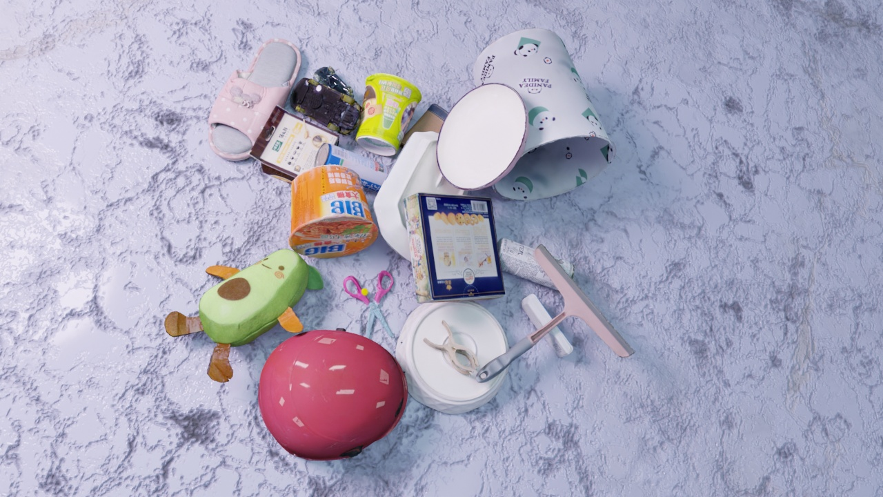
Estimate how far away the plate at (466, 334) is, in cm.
109.7
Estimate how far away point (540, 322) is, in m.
1.13
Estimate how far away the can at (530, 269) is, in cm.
117.1
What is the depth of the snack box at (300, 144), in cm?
114.4
